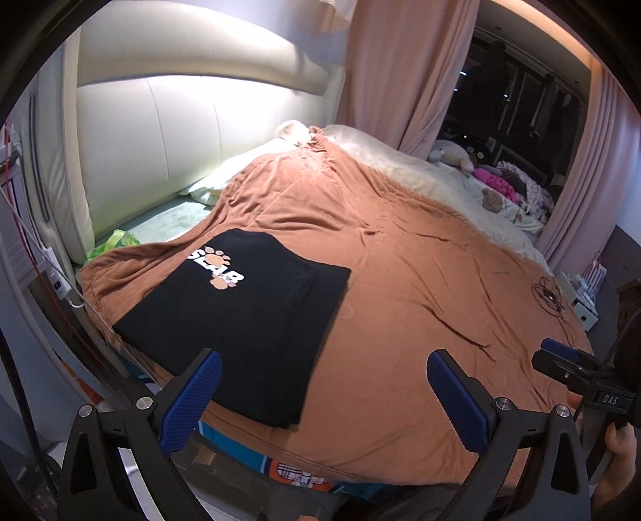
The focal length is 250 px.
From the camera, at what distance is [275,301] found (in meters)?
0.382

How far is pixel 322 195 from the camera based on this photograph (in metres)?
0.708

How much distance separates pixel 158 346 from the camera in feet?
0.848

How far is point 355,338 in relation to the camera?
40.9cm

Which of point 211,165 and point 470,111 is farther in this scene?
point 470,111

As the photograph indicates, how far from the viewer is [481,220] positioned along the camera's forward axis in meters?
1.064

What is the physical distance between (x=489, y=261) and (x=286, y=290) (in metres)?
0.867

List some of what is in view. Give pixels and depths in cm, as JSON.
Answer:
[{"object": "folded black T-shirt", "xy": [244, 321], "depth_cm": 33.4}, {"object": "rust bedspread", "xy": [421, 281], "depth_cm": 60.7}, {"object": "headboard", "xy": [160, 132], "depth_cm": 43.9}]

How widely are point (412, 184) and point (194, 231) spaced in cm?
92.5

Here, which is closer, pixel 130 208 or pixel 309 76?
pixel 130 208

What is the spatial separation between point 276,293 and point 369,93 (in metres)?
1.603

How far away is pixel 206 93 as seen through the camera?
53.0cm

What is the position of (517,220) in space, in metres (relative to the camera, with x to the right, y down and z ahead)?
(1.493, -0.427, 1.403)

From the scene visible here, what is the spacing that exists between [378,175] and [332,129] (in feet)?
1.734

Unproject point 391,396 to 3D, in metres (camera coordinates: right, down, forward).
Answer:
(0.107, 0.183, 0.334)

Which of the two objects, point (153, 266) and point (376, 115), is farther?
point (376, 115)

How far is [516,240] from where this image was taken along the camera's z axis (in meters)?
1.021

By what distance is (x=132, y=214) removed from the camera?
49.3 centimetres
